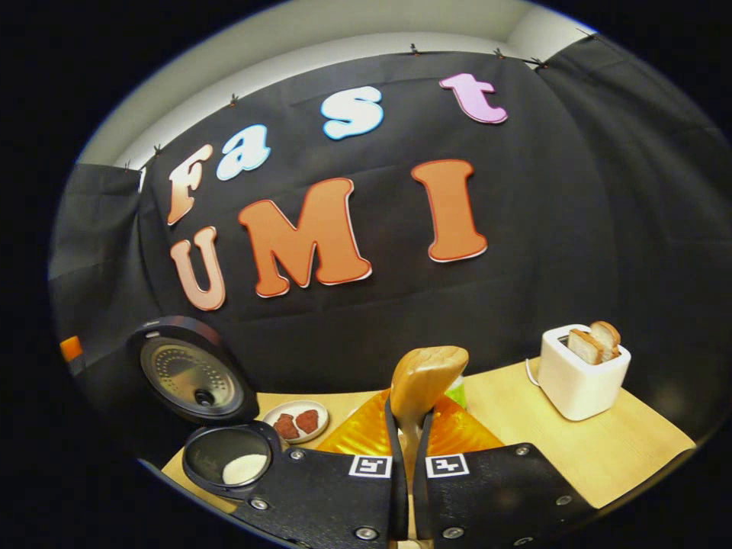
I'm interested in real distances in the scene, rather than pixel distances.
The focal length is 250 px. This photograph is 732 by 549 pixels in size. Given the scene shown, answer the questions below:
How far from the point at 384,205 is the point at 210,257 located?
2.011 ft

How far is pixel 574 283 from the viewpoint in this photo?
523 millimetres

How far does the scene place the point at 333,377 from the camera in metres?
0.710

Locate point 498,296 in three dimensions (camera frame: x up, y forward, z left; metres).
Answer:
(-0.069, 0.586, -0.357)

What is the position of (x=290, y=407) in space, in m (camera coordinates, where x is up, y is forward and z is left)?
(-0.444, 0.605, 0.244)

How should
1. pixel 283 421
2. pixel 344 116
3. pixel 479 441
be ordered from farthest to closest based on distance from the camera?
pixel 344 116 → pixel 283 421 → pixel 479 441

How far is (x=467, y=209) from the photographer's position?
568 mm

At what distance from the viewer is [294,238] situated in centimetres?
64.4

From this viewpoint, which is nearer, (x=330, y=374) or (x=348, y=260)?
(x=348, y=260)

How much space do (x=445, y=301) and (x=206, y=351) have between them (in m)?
0.563

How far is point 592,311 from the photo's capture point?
1.681ft

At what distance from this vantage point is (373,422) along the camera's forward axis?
0.095 meters

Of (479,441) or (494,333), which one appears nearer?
(479,441)

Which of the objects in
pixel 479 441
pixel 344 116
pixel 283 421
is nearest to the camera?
pixel 479 441

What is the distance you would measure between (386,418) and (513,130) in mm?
809

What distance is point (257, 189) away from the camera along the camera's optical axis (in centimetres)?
65.5

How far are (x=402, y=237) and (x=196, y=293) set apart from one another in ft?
2.606

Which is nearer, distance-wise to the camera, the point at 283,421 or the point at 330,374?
the point at 283,421

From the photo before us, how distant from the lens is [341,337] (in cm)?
67.9

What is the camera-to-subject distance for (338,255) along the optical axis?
2.090 feet

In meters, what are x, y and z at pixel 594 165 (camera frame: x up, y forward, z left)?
(0.421, 0.440, -0.710)

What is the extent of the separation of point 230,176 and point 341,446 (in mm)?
883

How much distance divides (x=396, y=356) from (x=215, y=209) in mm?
799
